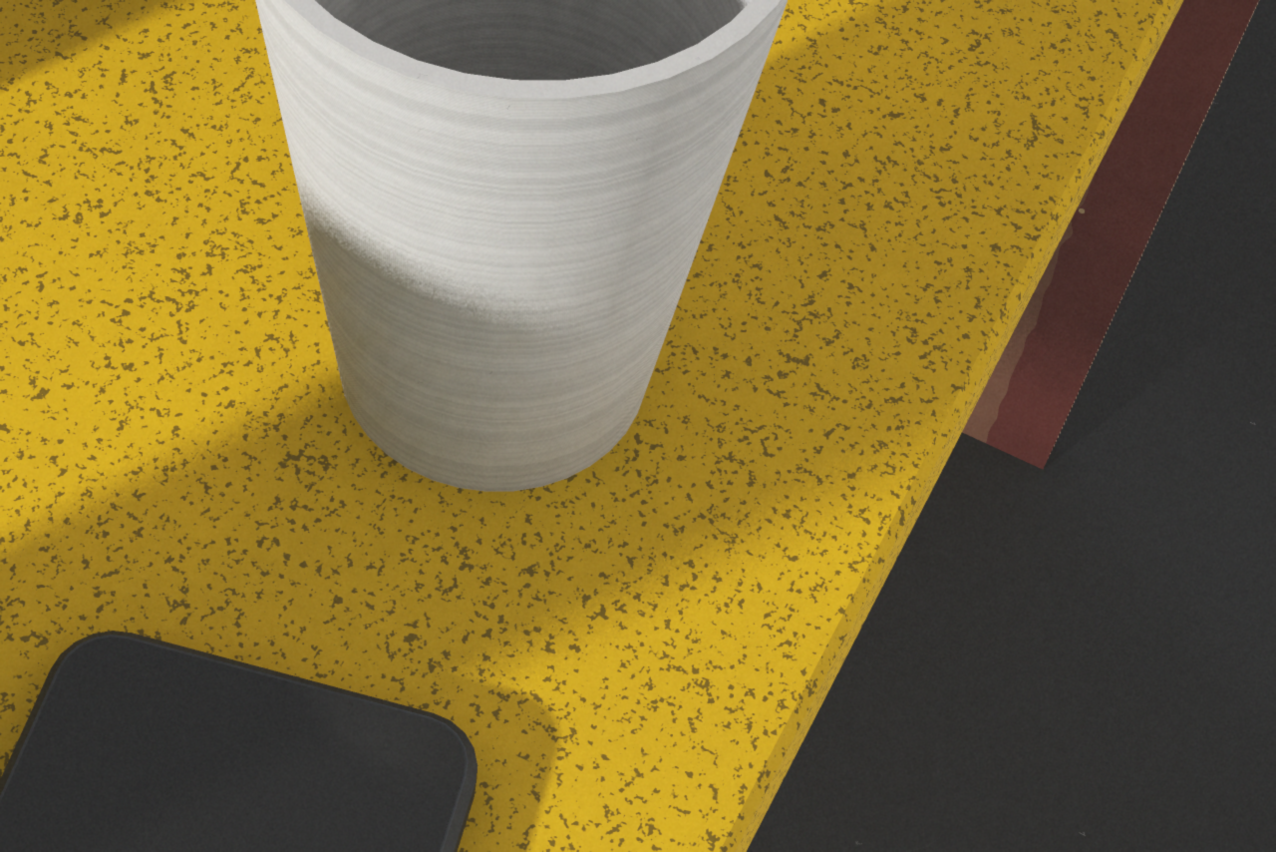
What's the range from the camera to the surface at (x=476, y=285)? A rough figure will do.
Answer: 31 centimetres or so.
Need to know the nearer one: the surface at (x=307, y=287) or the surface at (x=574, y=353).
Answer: The surface at (x=574, y=353), it seems.
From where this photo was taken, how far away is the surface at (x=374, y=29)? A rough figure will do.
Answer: 34 centimetres, roughly.
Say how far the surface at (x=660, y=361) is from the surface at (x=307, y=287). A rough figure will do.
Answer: 6 centimetres
